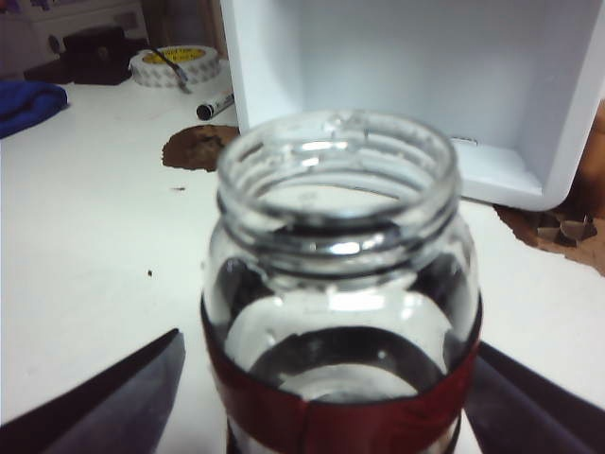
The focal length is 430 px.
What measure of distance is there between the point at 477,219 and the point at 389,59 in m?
0.136

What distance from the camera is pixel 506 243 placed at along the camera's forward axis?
0.869ft

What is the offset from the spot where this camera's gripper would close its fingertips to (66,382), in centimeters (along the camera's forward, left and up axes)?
(9.8, 10.0, -3.3)

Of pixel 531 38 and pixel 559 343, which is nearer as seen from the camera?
pixel 559 343

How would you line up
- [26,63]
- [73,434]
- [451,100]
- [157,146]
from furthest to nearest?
[26,63] > [157,146] > [451,100] > [73,434]

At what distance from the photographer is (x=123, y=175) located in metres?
0.361

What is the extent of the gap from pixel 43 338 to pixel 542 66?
32.5cm

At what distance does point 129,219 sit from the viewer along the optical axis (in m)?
0.302

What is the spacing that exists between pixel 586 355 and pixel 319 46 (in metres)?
0.275

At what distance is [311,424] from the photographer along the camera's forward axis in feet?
0.240

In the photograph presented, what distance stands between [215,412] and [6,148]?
386 millimetres

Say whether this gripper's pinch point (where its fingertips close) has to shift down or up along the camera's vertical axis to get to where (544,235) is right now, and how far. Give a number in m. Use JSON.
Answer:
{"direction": "up", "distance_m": 0.032}

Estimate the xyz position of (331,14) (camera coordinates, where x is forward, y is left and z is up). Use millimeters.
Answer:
(322, -18, 158)

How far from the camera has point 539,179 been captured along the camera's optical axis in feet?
0.919

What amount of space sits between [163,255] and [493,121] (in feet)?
0.811

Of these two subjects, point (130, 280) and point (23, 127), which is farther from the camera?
point (23, 127)

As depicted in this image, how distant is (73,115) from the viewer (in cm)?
49.3

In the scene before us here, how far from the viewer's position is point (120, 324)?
0.222m

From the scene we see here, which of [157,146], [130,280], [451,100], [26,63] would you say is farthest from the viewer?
[26,63]

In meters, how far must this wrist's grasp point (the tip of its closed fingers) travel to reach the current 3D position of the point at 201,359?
0.116

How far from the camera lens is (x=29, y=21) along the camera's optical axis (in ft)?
4.695

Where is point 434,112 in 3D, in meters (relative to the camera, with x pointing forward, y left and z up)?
(0.330, -0.097, 0.087)

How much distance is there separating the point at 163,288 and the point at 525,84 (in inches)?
10.40

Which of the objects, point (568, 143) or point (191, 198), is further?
point (191, 198)

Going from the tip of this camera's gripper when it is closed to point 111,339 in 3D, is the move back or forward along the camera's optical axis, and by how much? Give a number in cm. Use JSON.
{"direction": "forward", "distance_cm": 11.8}

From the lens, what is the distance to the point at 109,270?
258 mm

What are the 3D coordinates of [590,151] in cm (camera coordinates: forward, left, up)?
(27.0, -17.7, 4.7)
